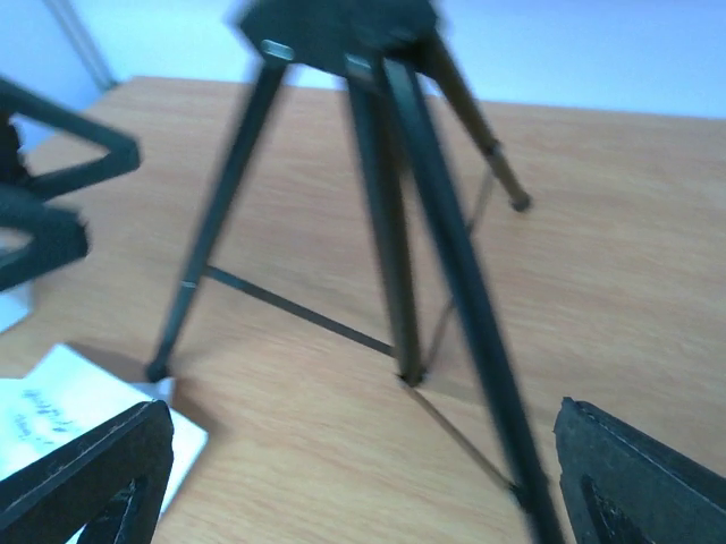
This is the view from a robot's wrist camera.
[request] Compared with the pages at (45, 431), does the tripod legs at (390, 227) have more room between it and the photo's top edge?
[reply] no
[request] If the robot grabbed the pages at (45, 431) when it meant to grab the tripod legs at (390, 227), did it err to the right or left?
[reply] left
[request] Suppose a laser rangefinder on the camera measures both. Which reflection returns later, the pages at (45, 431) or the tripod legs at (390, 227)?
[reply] the pages
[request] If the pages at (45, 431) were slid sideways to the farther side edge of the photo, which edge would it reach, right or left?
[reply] right
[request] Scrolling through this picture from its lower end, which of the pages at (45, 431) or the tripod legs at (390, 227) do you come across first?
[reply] the pages
